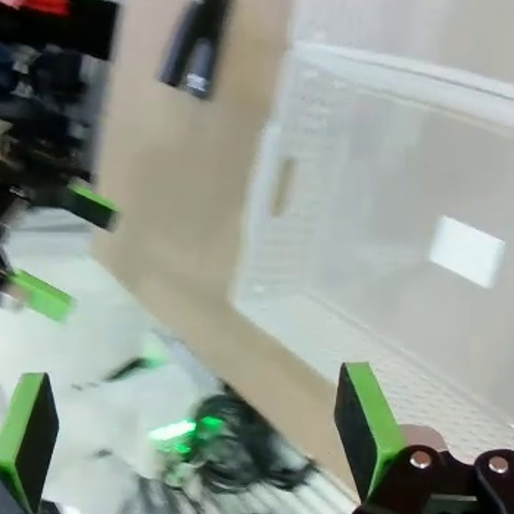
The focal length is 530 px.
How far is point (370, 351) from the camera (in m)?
0.39
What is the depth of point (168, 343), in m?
0.91
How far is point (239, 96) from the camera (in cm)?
54.0
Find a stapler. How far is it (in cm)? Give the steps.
Location: (196, 44)
Edge pixels: (174, 33), (220, 49)
Apparent size = sqrt((220 - 174)^2 + (49 - 33)^2) = 49 px
Real size ≈ 5.2 cm
Distance from the camera = focal length * real size / apparent size = 530 * 5.2 / 49 = 56.2 cm
